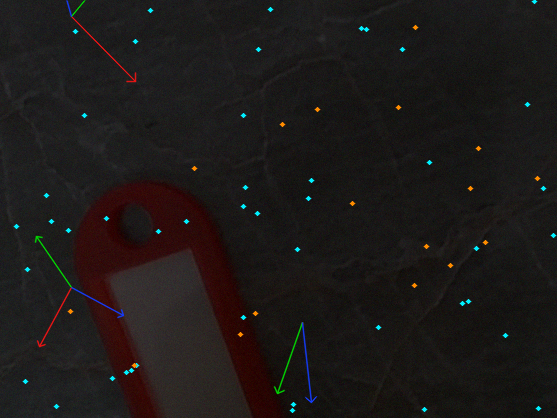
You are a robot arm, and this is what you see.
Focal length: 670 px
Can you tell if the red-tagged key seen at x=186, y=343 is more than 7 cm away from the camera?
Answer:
yes
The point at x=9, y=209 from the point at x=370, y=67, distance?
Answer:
They're about 5.8 cm apart.
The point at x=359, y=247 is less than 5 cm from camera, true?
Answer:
no
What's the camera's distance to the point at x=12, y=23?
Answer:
Roughly 9.6 cm.
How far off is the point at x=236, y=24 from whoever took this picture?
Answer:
Maybe 9.1 cm.
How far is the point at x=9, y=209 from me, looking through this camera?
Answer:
About 10.0 cm from the camera.
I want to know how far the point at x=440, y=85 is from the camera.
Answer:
Approximately 8.8 cm.
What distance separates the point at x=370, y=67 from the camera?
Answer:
8.9 cm from the camera.
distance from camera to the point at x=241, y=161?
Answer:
Depth: 9.4 cm.
